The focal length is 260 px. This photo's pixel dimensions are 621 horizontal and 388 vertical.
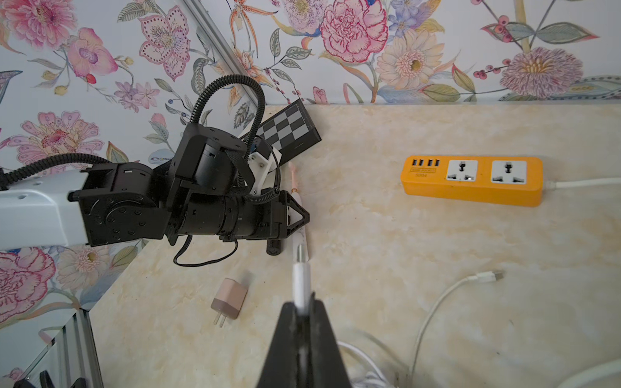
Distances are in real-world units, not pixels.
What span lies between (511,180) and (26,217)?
0.49 m

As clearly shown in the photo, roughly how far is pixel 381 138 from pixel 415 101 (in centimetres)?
12.2

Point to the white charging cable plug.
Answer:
(299, 278)

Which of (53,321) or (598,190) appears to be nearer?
(598,190)

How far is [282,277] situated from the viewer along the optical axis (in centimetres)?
43.2

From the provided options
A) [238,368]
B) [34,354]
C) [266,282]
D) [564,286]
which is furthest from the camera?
[34,354]

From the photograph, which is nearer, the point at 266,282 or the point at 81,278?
the point at 266,282

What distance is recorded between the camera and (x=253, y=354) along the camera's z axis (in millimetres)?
381

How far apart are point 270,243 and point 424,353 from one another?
263 millimetres

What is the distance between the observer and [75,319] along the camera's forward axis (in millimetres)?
632

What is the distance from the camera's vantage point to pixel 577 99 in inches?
15.55

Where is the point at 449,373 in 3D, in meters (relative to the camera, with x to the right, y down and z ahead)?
(0.137, 0.164, 0.277)

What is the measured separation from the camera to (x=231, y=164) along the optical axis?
266 millimetres

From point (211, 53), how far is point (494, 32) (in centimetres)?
70.5

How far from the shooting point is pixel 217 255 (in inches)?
20.99

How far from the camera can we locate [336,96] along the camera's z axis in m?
0.65

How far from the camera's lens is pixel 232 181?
0.911ft

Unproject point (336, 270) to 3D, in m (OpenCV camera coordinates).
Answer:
(0.038, 0.103, 0.394)
